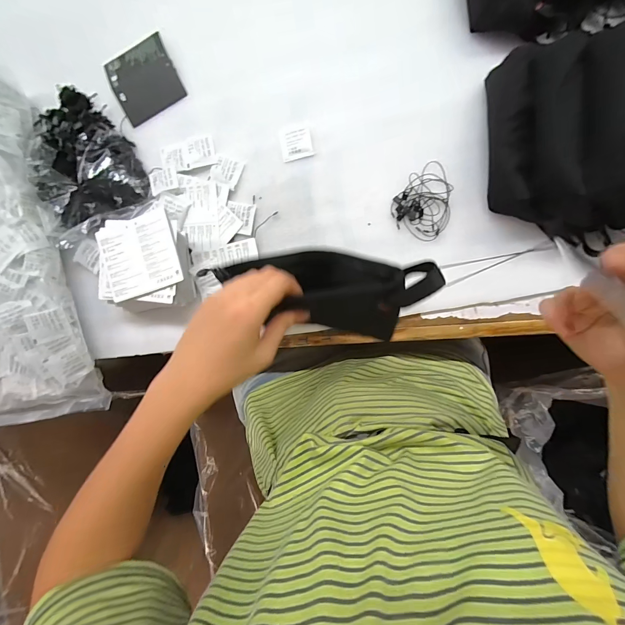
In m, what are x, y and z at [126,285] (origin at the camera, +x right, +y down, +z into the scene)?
(-0.237, -0.034, 0.397)

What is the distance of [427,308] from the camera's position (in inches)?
15.27

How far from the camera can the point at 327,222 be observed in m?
0.397

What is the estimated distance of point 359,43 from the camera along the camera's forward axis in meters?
0.411

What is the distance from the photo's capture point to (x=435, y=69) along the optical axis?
1.256 ft

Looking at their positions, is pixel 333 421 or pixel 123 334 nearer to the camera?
pixel 333 421

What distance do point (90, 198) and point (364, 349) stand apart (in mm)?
424

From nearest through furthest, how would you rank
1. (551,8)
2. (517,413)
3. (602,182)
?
(602,182) → (551,8) → (517,413)

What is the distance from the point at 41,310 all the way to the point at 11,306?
0.029 metres

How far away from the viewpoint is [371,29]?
40.9cm

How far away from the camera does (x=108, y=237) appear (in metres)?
0.394

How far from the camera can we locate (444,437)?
0.972ft

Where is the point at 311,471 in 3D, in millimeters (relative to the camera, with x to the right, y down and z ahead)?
(-1, 153, 302)

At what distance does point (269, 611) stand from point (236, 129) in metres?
0.487

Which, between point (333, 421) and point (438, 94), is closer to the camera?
point (333, 421)

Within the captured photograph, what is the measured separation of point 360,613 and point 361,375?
0.237 m

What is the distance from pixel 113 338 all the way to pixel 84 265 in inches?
4.44

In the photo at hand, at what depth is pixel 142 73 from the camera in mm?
422

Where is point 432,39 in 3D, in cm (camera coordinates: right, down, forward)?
(14.8, -33.6, 38.5)

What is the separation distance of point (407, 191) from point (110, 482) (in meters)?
0.427

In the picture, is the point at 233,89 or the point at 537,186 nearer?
the point at 537,186

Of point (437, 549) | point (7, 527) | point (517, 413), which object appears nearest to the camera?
point (437, 549)

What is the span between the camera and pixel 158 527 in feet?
3.338
